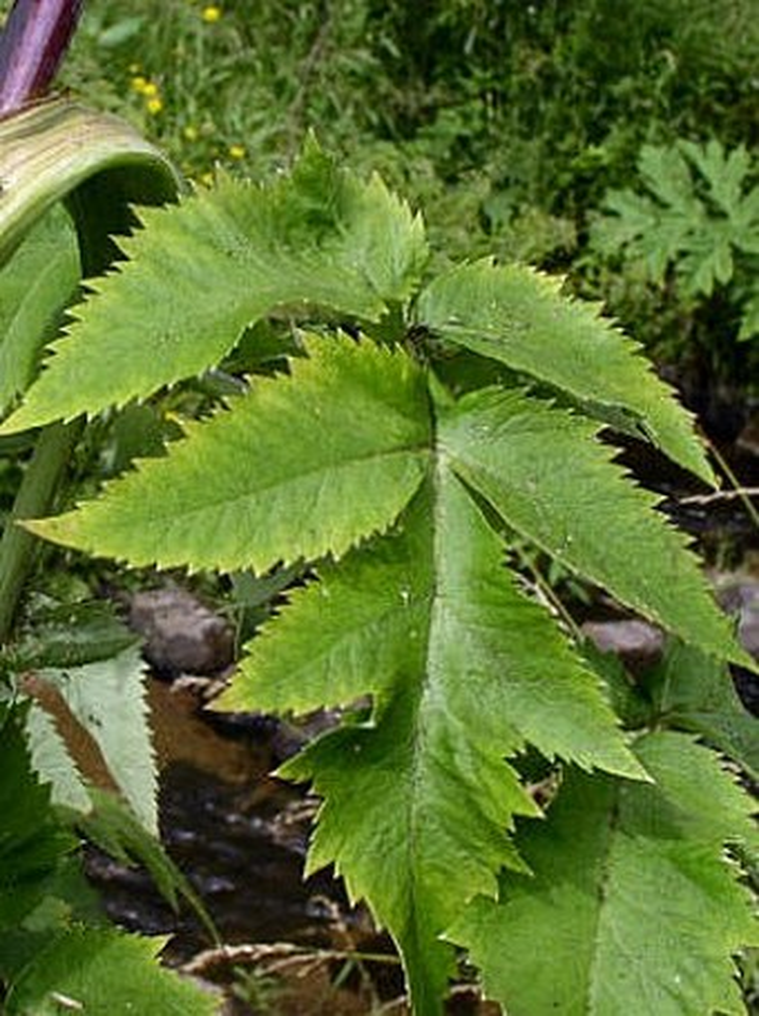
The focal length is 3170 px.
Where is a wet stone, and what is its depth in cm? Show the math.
Position in the image: (181, 633)
Endpoints: (132, 599), (228, 664)
Apparent span = √((228 - 132)² + (664 - 599)²) = 116 px
Real span ≈ 11.0 cm
Depth = focal length × real span / apparent span = 3170 × 11.0 / 116 = 300.6 cm
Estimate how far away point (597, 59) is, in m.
3.888
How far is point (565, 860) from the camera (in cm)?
106.6
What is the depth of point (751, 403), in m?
3.656
